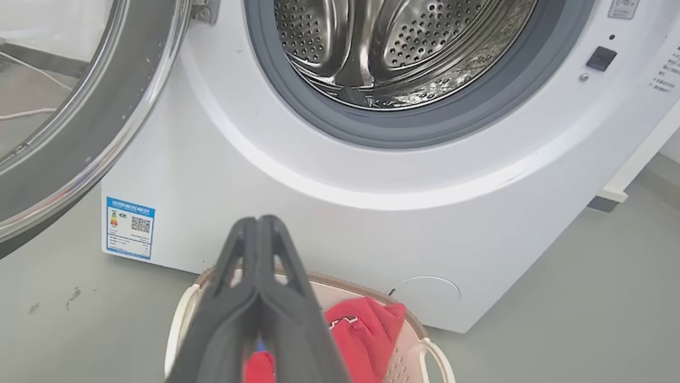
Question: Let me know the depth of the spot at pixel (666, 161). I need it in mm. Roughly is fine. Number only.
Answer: 1641

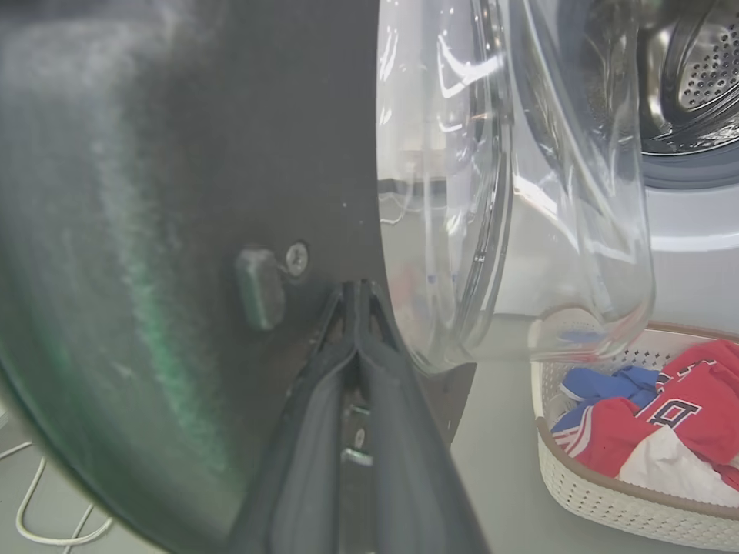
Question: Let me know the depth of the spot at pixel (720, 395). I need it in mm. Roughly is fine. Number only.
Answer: 413

